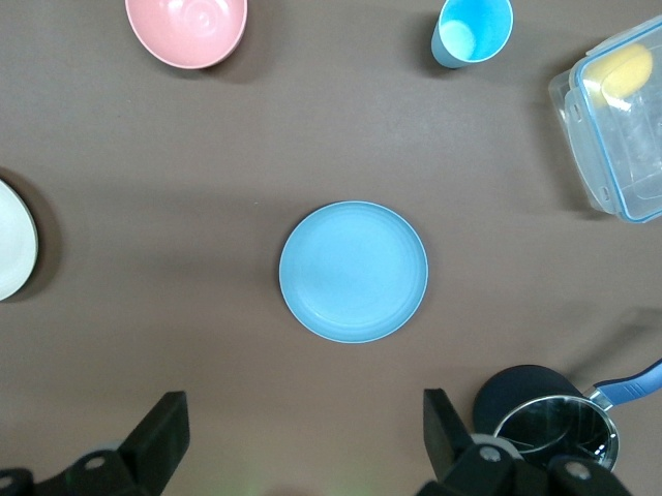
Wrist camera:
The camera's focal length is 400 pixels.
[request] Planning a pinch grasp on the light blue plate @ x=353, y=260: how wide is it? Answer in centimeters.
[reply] 20.1
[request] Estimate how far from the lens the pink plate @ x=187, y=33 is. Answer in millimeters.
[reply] 491
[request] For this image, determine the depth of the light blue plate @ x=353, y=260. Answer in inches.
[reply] 21.7
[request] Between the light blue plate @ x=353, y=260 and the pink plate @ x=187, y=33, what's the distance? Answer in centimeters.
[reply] 35.6
